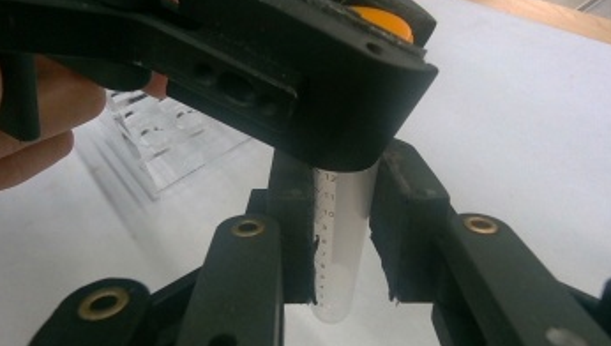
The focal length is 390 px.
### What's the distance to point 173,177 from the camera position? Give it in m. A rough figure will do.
0.24

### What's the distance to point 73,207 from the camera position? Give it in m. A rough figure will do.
0.23

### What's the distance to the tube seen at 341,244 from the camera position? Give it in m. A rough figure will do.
0.10

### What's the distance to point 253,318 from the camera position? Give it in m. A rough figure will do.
0.05

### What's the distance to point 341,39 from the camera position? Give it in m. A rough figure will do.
0.07

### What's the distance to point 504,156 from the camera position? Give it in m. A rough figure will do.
0.24

